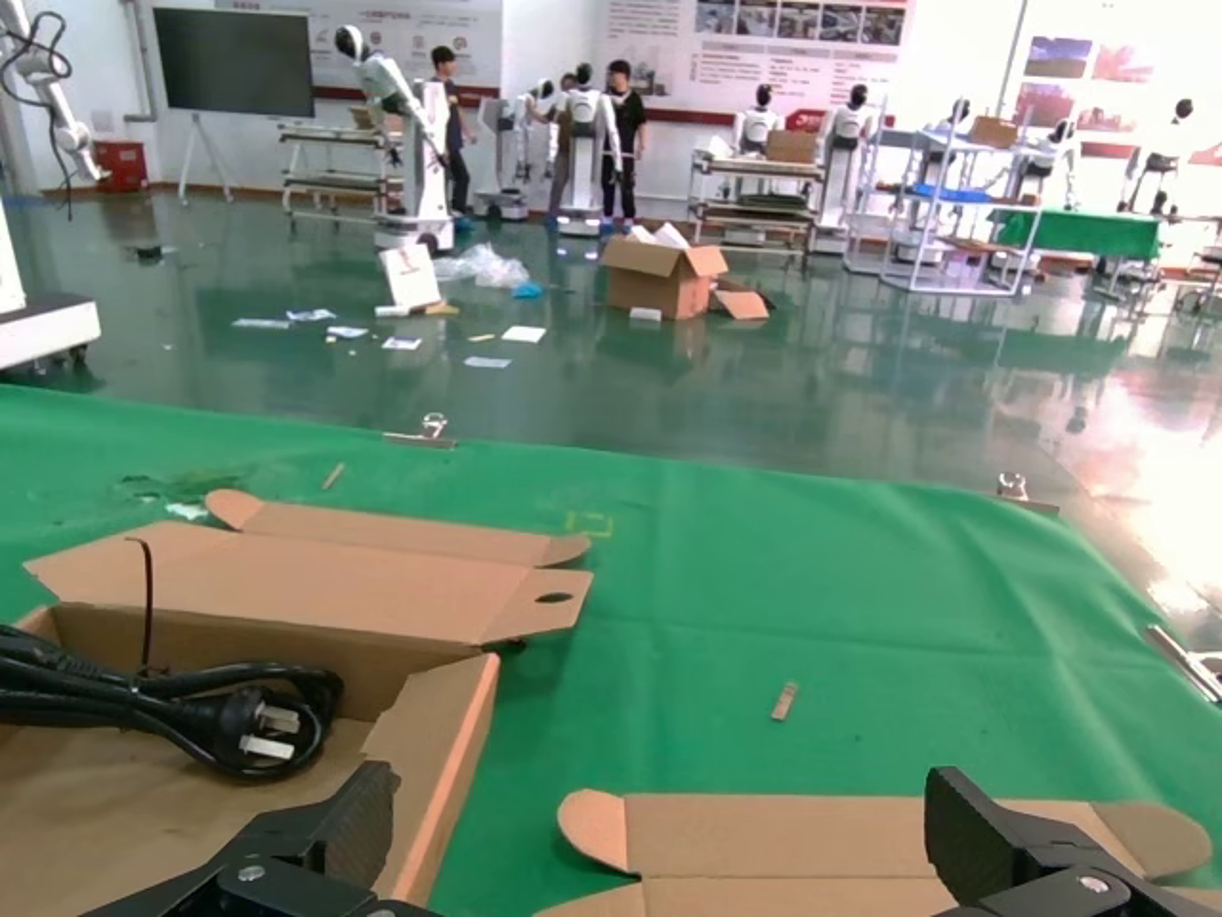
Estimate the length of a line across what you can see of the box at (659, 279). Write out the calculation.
Actual size ≈ 54.3 cm
Edges: (610, 275), (709, 284)
Size in pixels = √((709 − 610)² + (284 − 275)²) = 99 px
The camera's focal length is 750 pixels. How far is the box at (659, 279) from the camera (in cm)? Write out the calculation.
Depth = focal length × actual size ÷ size in pixels = 750 × 54.3 ÷ 99 = 411.4 cm
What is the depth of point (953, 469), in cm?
275.6
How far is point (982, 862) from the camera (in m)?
0.123
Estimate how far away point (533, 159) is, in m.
5.374
